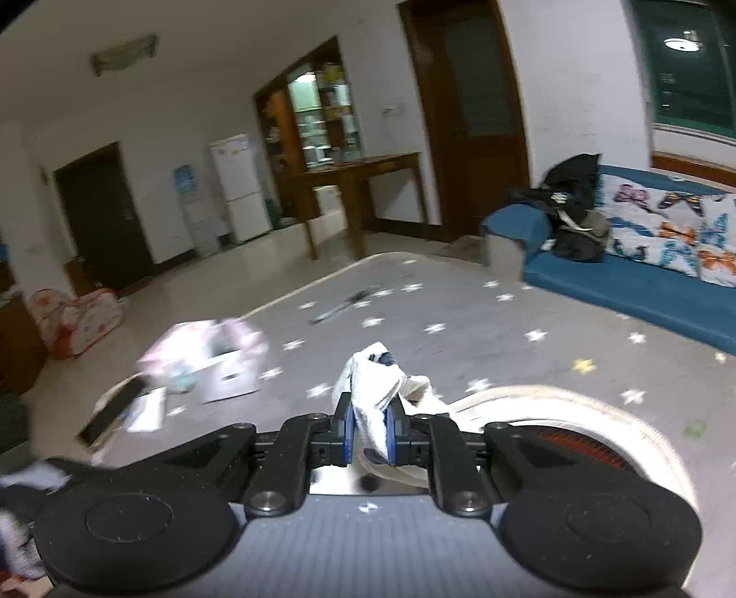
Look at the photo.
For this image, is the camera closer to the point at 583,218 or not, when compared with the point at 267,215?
Yes.
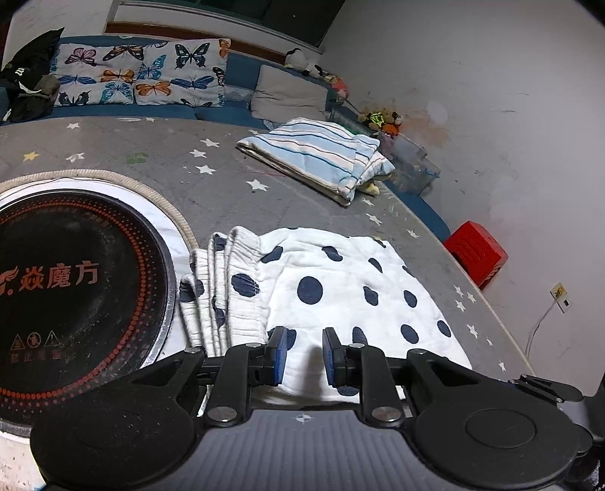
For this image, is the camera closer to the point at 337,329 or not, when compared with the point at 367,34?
Yes.
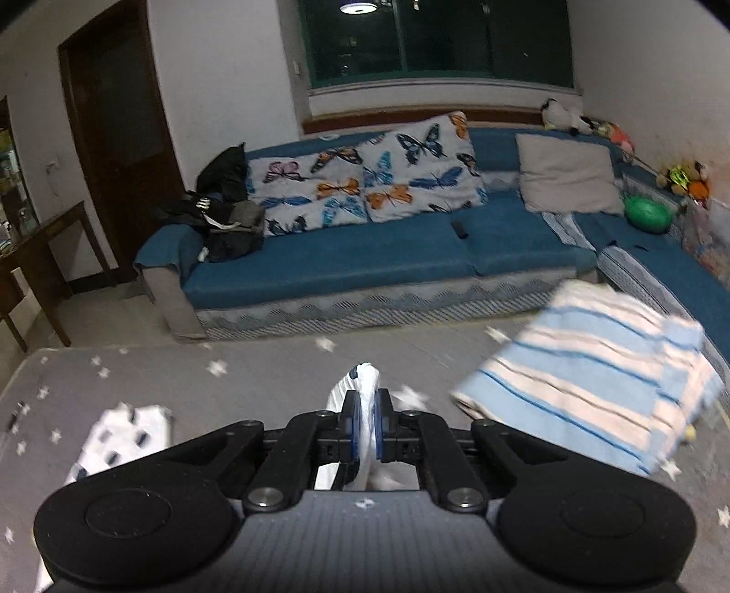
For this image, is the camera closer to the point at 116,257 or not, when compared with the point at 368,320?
No.
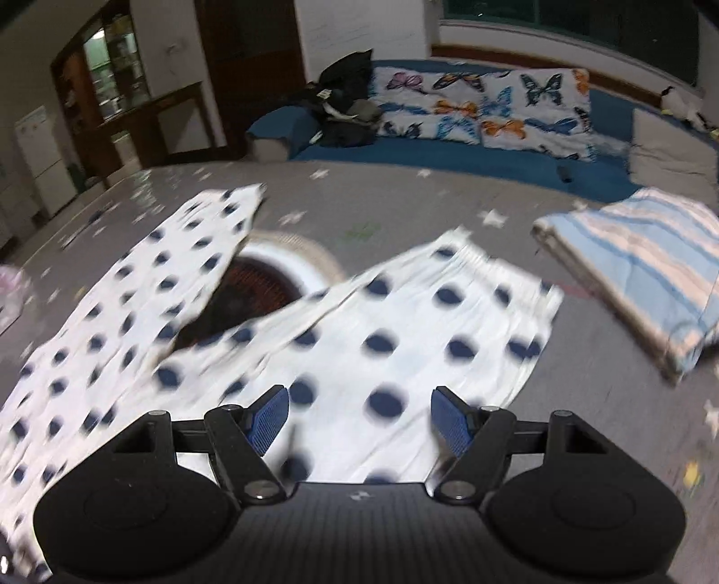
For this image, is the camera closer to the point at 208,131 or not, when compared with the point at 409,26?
No.
